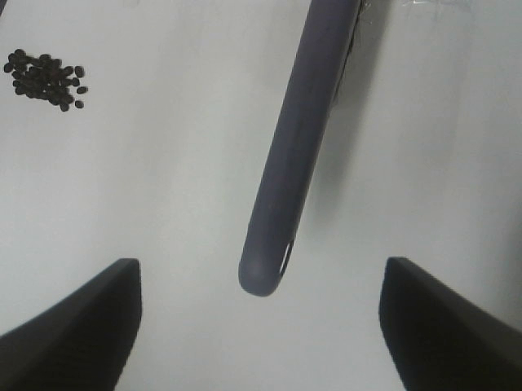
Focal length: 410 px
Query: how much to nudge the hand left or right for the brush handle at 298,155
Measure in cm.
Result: 2.3 cm to the right, approximately.
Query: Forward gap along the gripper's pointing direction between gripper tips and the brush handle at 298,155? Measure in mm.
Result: 112 mm.
